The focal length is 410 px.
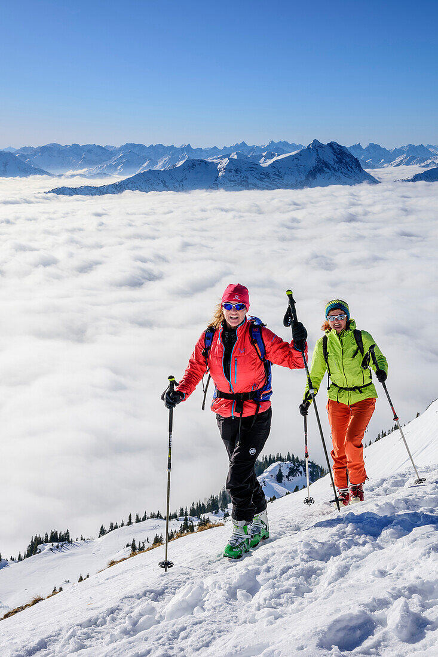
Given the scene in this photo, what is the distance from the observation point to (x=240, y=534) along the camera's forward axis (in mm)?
5738

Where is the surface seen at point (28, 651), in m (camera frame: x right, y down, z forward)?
(-1.78, 3.04, 3.86)

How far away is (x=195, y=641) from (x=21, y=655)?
5.42ft

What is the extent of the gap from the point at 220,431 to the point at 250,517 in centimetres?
133

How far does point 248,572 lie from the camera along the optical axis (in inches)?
182

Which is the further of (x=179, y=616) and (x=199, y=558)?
(x=199, y=558)

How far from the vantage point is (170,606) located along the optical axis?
4242 mm

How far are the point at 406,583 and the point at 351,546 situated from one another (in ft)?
3.85

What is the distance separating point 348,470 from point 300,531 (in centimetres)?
182

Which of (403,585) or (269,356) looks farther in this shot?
(269,356)

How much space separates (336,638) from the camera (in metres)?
3.23

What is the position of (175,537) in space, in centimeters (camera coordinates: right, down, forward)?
(-123, 589, 1162)

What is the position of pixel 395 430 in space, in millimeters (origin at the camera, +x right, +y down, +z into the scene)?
(21508, 12462, 50062)

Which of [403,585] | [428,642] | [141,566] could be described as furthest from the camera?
[141,566]

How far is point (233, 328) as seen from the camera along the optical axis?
18.5 ft

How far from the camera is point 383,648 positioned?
3059 millimetres

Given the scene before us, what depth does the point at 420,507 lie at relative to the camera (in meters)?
5.68

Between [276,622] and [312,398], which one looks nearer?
[276,622]

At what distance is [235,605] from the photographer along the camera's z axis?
13.6 feet

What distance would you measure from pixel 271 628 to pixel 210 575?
1.43 m

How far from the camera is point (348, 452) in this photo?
23.0 ft

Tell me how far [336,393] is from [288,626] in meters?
4.02

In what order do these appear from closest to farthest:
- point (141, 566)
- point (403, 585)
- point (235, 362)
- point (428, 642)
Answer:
point (428, 642) < point (403, 585) < point (235, 362) < point (141, 566)
